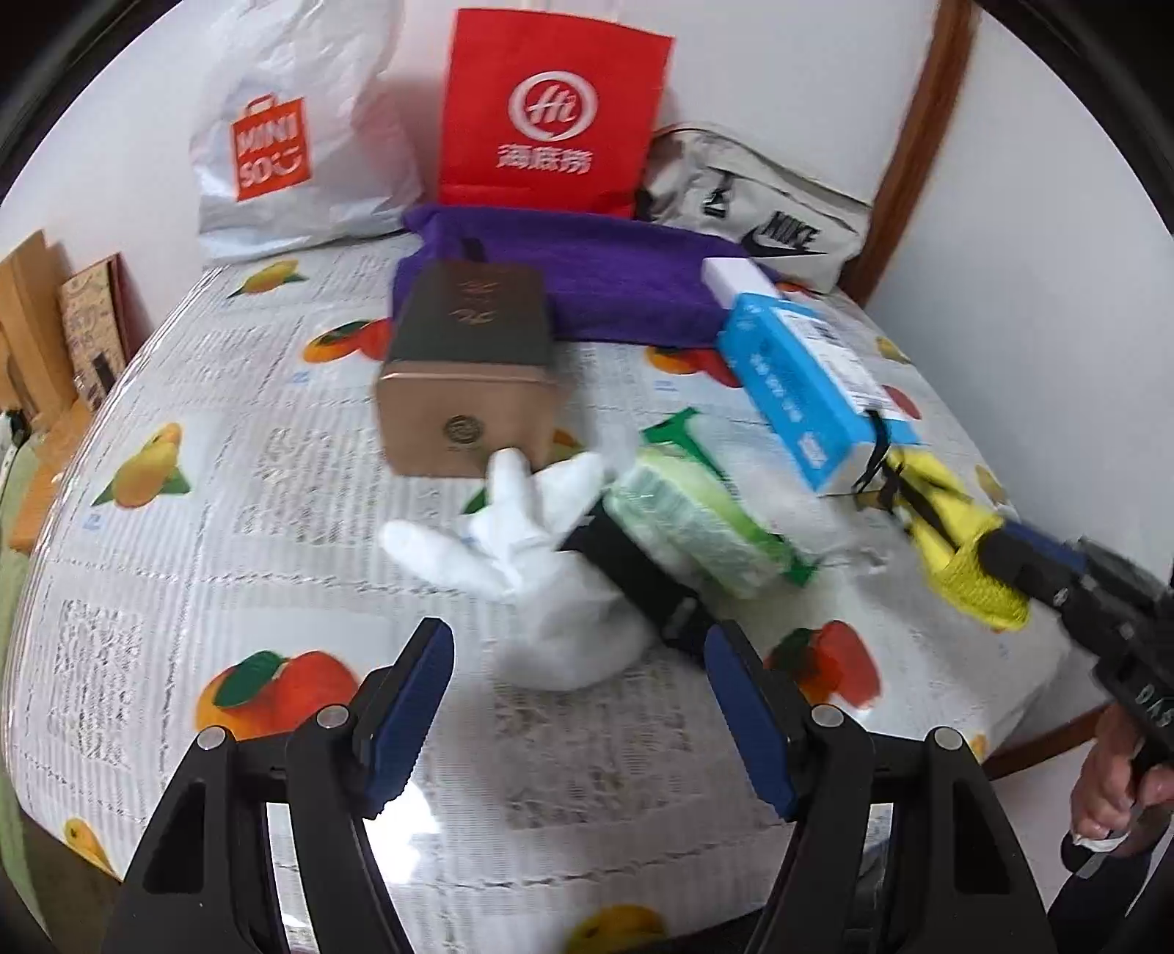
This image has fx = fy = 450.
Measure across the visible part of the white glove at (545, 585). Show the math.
True size ≈ 9.2 cm
Edge pixels: (486, 494), (605, 678)
Size in pixels = sqrt((605 - 486)^2 + (678 - 494)^2) = 219 px
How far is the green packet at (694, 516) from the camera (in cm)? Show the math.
True size ≈ 7.5 cm
Edge pixels: (641, 447), (755, 593)
Size in pixels = sqrt((755 - 641)^2 + (593 - 447)^2) = 185 px
Distance from the camera = focal length * true size / size in pixels = 450 * 7.5 / 185 = 18.2 cm
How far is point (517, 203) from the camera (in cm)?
41.7
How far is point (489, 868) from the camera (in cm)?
11.9
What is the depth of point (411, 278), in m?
0.247
